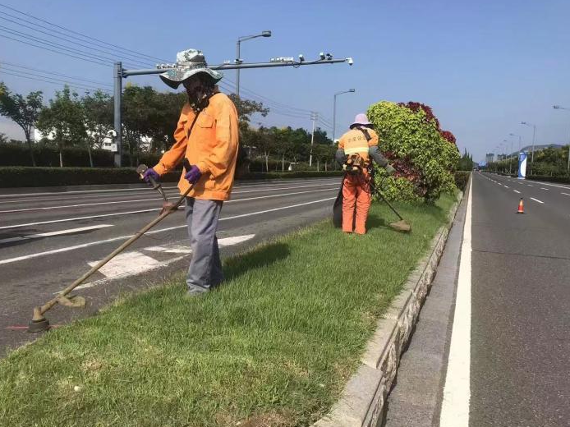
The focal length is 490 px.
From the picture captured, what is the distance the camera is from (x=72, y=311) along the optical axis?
14.6 feet

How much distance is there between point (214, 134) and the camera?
4.01 meters

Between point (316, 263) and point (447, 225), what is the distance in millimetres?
6568

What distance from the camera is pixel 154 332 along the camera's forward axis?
3.23m

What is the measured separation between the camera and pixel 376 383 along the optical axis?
9.25ft

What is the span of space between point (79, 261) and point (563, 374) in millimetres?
5798

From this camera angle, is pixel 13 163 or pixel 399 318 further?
pixel 13 163

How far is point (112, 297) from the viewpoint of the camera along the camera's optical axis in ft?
16.0

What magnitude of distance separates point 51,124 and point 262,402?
29508 millimetres

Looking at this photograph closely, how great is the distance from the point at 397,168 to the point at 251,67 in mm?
12896

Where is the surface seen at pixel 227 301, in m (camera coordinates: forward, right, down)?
(3.87, -0.46, 0.70)

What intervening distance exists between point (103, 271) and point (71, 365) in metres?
3.37

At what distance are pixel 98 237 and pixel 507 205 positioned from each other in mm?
17539

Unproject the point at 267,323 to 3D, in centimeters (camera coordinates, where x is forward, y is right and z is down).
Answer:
(347, -12, 78)

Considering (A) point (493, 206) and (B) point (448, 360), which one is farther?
(A) point (493, 206)

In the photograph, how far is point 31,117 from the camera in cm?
2918

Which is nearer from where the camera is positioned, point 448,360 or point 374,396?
point 374,396

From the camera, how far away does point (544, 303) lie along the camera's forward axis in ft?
18.1

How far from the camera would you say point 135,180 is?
27922 mm

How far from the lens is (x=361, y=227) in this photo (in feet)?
25.6

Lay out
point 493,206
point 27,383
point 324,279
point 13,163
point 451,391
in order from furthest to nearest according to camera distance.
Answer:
point 13,163 > point 493,206 > point 324,279 > point 451,391 > point 27,383

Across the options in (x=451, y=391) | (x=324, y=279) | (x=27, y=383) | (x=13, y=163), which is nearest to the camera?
(x=27, y=383)

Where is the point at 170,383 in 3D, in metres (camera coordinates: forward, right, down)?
(2.53, -0.59, 0.88)
